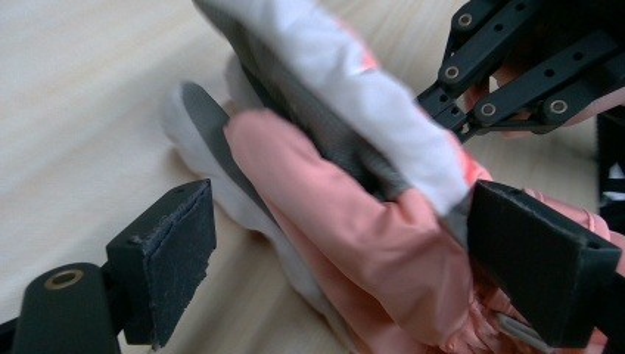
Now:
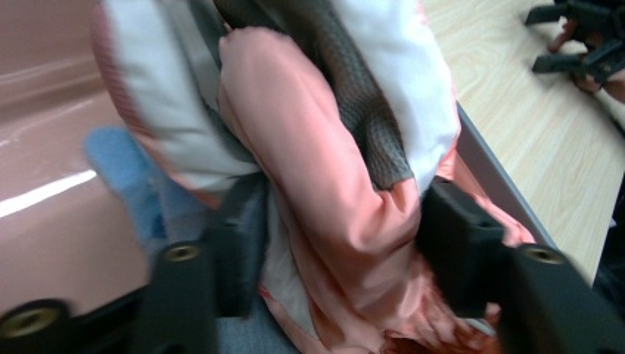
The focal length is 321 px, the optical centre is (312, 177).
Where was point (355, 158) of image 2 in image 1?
moved
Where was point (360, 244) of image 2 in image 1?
moved
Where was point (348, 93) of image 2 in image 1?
moved
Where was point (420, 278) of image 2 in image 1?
moved
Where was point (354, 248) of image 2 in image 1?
moved
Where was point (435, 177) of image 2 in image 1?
moved
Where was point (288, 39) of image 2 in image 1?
moved
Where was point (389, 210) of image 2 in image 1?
moved
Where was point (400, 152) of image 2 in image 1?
moved
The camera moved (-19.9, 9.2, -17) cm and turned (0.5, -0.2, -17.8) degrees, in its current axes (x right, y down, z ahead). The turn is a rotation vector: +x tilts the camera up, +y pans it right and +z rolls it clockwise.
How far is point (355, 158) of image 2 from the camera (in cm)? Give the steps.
In image 1: it moved, so can't triangulate
Estimated depth ≈ 8.1 cm
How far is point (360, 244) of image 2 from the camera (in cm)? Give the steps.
In image 1: it moved, so can't triangulate
Estimated depth ≈ 8.0 cm
